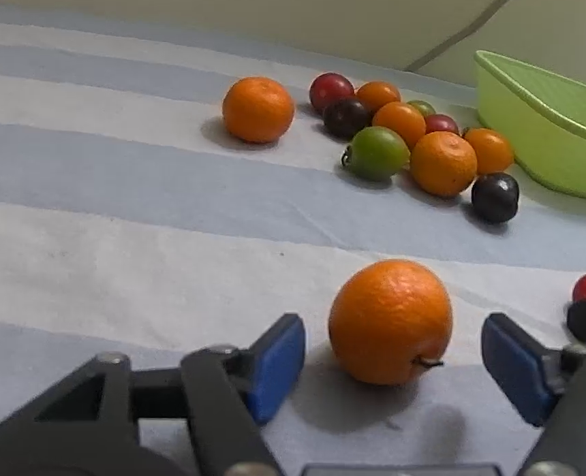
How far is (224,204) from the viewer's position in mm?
232

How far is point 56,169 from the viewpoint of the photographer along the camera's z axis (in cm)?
22.3

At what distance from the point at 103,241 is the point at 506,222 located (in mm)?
214

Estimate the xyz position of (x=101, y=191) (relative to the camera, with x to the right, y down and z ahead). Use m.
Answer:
(-0.088, -0.019, 0.219)

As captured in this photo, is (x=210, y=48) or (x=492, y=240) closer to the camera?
(x=492, y=240)

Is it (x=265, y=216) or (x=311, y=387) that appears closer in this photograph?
(x=311, y=387)

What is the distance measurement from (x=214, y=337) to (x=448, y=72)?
0.45 meters

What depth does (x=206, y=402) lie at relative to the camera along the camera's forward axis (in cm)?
8.3

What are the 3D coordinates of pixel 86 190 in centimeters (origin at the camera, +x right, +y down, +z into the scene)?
(-9.5, -2.0, 21.7)

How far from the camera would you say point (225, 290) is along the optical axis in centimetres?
18.9

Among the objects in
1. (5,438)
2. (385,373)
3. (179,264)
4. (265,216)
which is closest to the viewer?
(5,438)

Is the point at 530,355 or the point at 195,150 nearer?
the point at 530,355

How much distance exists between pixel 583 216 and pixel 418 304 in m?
0.23

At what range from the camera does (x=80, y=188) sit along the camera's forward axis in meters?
0.22

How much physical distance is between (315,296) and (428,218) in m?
0.10

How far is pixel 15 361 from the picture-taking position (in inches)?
5.52

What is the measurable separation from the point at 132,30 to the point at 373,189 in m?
0.28

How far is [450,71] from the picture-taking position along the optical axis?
1.698ft

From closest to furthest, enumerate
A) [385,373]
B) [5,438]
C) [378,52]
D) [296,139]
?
1. [5,438]
2. [385,373]
3. [296,139]
4. [378,52]

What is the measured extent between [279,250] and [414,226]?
7.7cm

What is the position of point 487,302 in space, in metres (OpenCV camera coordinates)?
(0.085, 0.030, 0.212)

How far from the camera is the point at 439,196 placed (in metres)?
0.28

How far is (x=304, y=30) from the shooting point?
47.4 centimetres
